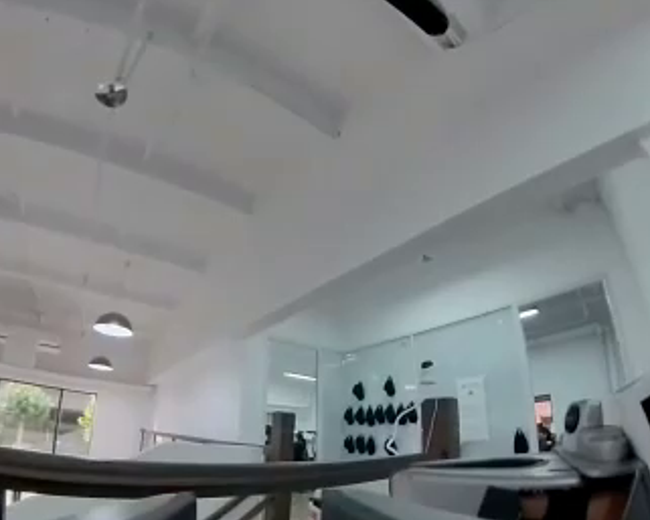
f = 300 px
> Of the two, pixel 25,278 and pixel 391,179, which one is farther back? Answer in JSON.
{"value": "pixel 25,278"}
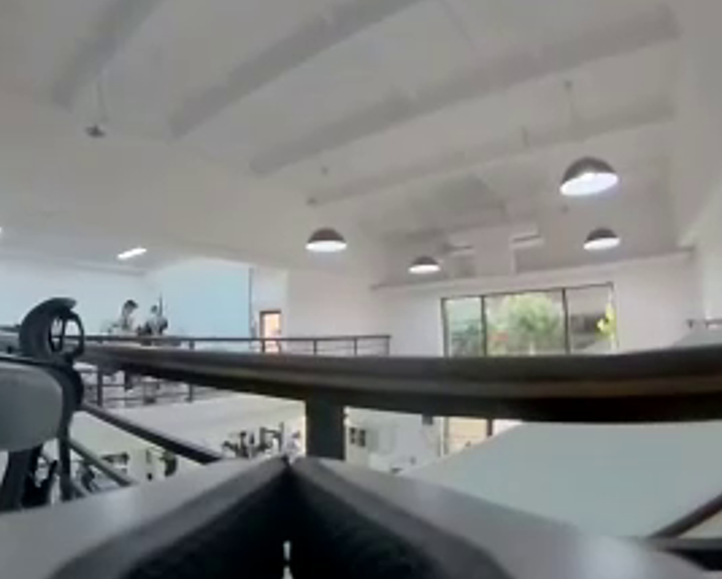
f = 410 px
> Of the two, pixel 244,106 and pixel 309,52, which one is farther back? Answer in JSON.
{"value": "pixel 244,106"}
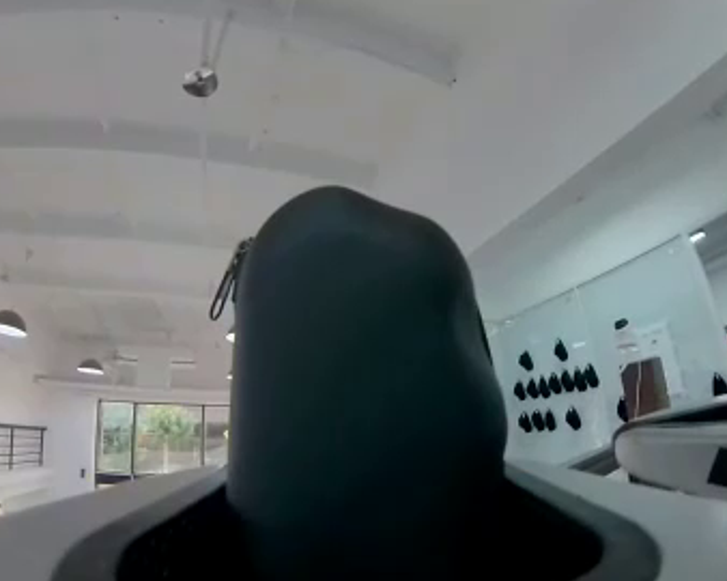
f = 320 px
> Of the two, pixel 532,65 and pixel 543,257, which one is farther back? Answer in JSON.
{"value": "pixel 543,257"}
